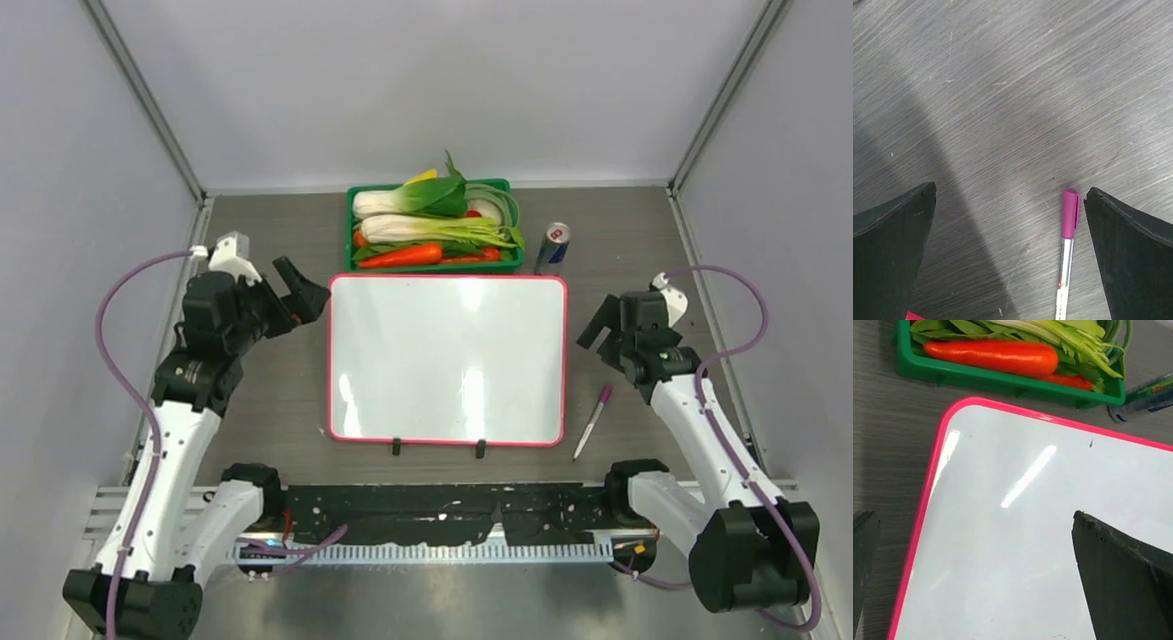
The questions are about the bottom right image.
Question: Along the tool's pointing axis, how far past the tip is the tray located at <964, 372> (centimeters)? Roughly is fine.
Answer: ~25 centimeters

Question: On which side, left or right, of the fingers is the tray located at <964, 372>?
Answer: Left

